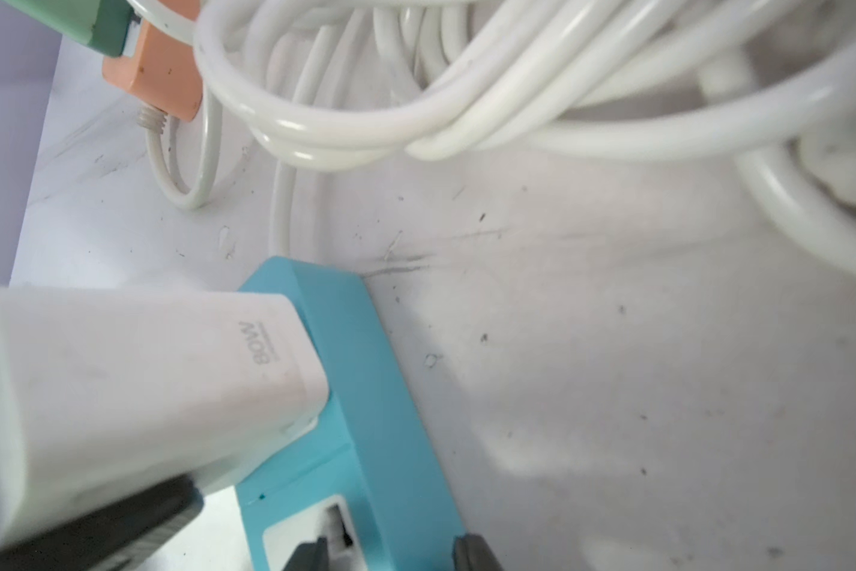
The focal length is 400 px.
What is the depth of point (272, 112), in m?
0.088
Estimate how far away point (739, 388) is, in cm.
8.1
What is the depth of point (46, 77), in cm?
42.7
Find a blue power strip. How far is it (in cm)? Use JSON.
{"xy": [367, 457], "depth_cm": 9.7}
